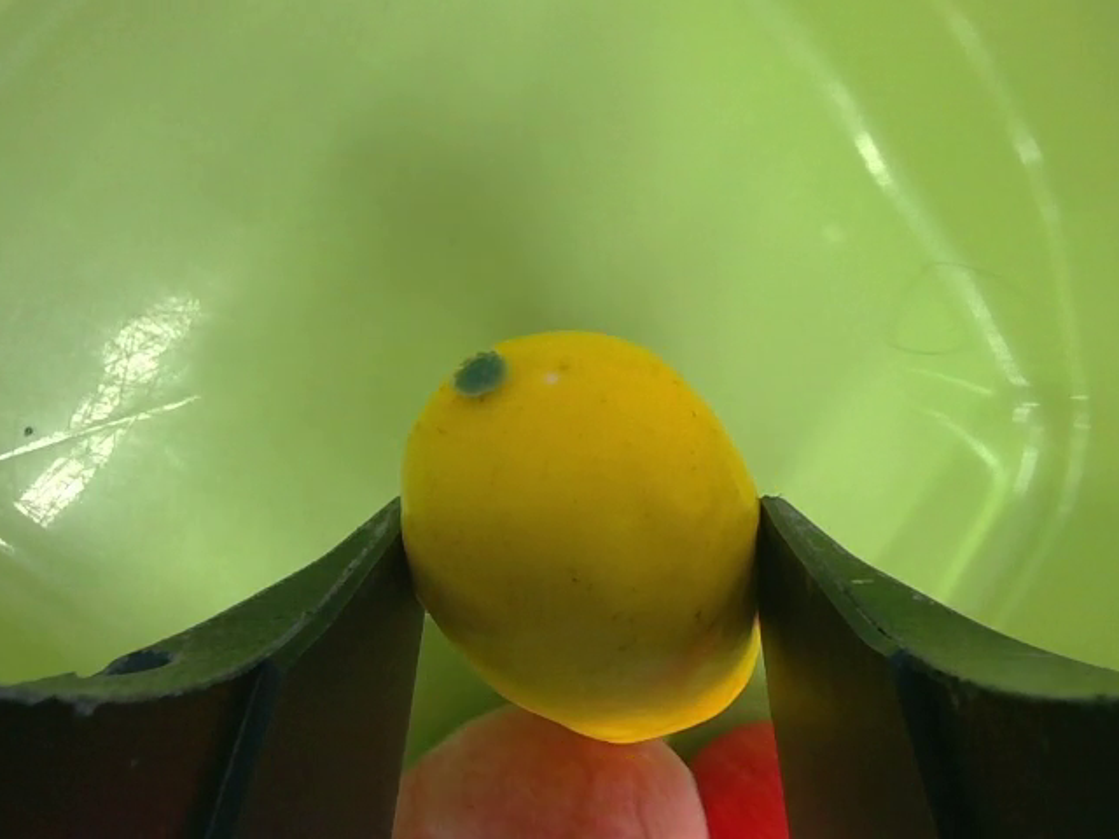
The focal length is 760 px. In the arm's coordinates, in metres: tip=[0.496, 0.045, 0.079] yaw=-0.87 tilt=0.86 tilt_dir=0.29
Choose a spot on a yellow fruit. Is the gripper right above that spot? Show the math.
Yellow fruit: at (579, 497)
Where the gripper would land: (594, 515)
Offset right in the image ≈ -0.017 m
Offset up in the image ≈ 0.012 m
Image right, in the arm's axes = (cos(yaw), sin(yaw)) = (cos(-0.87), sin(-0.87)) = (0.645, -0.764)
Image up, in the arm's axes = (-sin(yaw), cos(yaw)) = (0.764, 0.645)
Move = offset right × image right + offset up × image up = -0.017 × (0.645, -0.764) + 0.012 × (0.764, 0.645) = (-0.002, 0.021) m
Goal = tip + move = (0.496, 0.045) + (-0.002, 0.021) = (0.494, 0.066) m
Length of the move = √((-0.002)² + 0.021²) = 0.021 m
Lined up (within 0.02 m)? 0.021 ≥ 0.02, so no
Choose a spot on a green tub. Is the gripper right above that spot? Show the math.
Green tub: at (219, 208)
Where the gripper would land: (594, 515)
Offset right in the image ≈ -0.064 m
Offset up in the image ≈ 0.063 m
Image right, in the arm's axes = (cos(yaw), sin(yaw)) = (cos(-0.87), sin(-0.87)) = (0.645, -0.764)
Image up, in the arm's axes = (-sin(yaw), cos(yaw)) = (0.764, 0.645)
Move = offset right × image right + offset up × image up = -0.064 × (0.645, -0.764) + 0.063 × (0.764, 0.645) = (0.007, 0.090) m
Goal = tip + move = (0.496, 0.045) + (0.007, 0.090) = (0.503, 0.135) m
Length of the move = √(0.007² + 0.090²) = 0.090 m
Lined up (within 0.02 m)? 0.090 ≥ 0.02, so no
